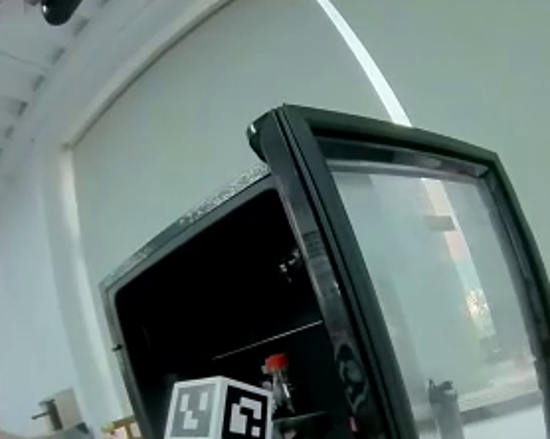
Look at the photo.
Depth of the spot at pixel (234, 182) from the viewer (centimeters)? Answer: 34.9
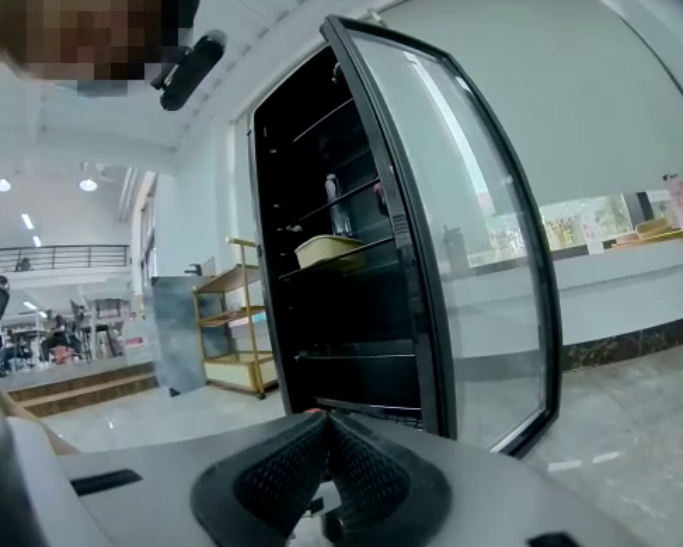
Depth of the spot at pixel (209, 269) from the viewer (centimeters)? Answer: 164.8
